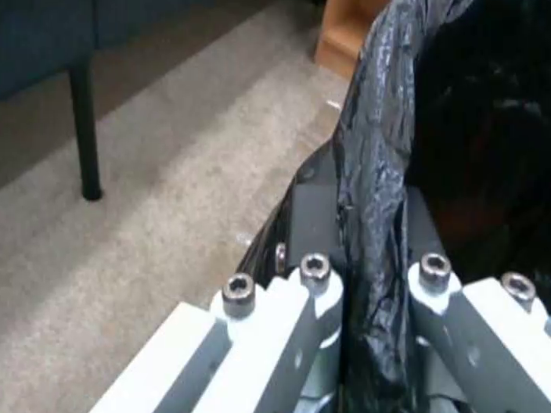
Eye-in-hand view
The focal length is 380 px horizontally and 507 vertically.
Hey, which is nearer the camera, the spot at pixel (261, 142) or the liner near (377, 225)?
the liner near (377, 225)

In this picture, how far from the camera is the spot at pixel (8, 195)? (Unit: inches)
23in

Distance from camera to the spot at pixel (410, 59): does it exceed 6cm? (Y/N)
Y

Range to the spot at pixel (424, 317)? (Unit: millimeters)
85mm

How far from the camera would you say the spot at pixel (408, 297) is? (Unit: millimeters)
87mm

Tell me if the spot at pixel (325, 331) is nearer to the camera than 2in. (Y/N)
N

